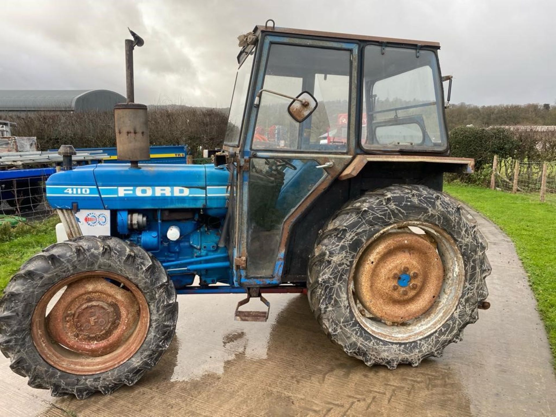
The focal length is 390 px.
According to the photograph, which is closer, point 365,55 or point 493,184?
point 365,55

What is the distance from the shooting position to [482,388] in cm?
268

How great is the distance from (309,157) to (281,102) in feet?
1.37

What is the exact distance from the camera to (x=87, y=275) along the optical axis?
8.51 ft

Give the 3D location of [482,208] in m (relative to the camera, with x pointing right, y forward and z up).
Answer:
(5.00, 9.63, -0.01)

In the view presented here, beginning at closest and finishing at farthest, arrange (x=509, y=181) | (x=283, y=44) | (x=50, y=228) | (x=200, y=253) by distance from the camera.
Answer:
1. (x=283, y=44)
2. (x=200, y=253)
3. (x=50, y=228)
4. (x=509, y=181)

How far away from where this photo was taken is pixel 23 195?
820cm

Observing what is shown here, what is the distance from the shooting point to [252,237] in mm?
2859

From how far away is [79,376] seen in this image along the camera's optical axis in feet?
8.39

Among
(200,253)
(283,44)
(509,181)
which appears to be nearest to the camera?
(283,44)

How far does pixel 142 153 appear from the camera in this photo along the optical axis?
113 inches

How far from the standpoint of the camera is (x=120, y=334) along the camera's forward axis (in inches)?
107

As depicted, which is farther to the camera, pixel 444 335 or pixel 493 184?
pixel 493 184

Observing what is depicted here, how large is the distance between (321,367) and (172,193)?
1.71 metres

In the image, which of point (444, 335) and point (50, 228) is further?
point (50, 228)

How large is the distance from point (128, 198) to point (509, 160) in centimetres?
1459

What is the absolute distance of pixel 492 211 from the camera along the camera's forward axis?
930 centimetres

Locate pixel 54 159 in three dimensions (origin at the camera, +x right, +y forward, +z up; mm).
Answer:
(-4468, 7867, 979)

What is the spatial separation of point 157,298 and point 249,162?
3.64 feet

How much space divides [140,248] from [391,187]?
1.82 metres

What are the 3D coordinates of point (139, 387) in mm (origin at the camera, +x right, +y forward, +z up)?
(-940, 2682, -1220)

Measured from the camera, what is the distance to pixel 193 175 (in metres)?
3.07

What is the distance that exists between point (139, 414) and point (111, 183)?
5.19 feet
